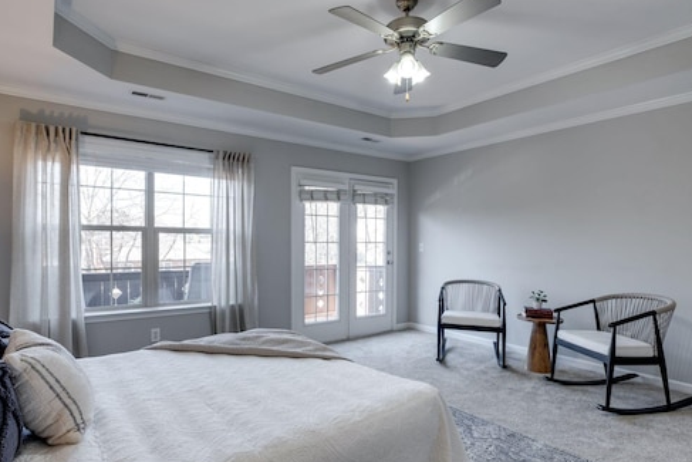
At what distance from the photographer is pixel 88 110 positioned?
3.64 metres

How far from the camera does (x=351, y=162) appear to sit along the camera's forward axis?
18.0ft

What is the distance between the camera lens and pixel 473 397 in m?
3.46

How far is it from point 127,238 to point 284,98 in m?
1.98

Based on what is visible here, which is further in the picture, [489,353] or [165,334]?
[489,353]

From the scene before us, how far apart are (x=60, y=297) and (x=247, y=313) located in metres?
1.67

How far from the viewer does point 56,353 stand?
4.83 feet

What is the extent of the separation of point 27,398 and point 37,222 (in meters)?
2.60

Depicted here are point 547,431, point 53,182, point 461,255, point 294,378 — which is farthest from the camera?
point 461,255

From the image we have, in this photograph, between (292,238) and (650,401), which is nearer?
(650,401)

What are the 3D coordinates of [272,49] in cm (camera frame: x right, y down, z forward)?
(-58, -142, 332)

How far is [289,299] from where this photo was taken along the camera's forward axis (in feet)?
15.9

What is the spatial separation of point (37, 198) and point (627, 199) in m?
5.13

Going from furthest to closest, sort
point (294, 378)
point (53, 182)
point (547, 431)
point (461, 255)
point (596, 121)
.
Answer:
point (461, 255) → point (596, 121) → point (53, 182) → point (547, 431) → point (294, 378)

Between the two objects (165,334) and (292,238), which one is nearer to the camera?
(165,334)

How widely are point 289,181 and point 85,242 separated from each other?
215 centimetres

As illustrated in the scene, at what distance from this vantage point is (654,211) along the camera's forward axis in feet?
12.8

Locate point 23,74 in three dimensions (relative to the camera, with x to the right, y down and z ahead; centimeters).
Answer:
(-241, -117, 308)

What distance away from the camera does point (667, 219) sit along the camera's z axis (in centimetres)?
382

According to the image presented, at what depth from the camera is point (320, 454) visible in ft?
4.39

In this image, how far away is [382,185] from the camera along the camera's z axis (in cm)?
583

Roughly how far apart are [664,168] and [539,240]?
1.26 m

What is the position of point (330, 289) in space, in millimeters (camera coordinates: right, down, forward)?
(-205, 731, 5305)
